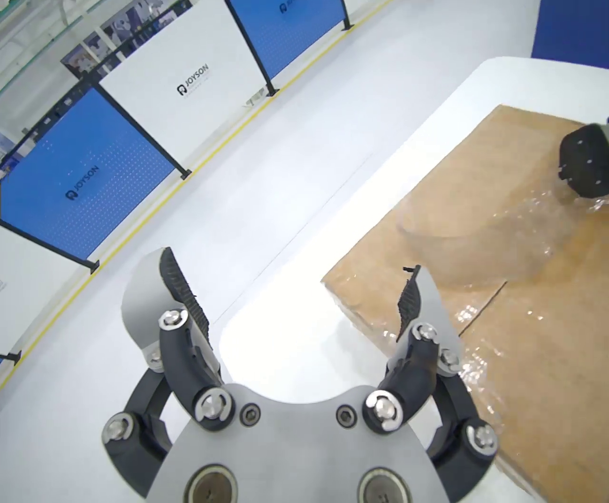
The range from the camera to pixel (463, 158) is 0.24 metres.
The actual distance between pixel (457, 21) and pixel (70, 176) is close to 3.80 metres.
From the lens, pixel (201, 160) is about 2.47 metres away.
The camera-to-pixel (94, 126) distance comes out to 1.83 metres.
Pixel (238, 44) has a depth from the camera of 2.14 metres.
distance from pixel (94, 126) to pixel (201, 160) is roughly 0.95 metres
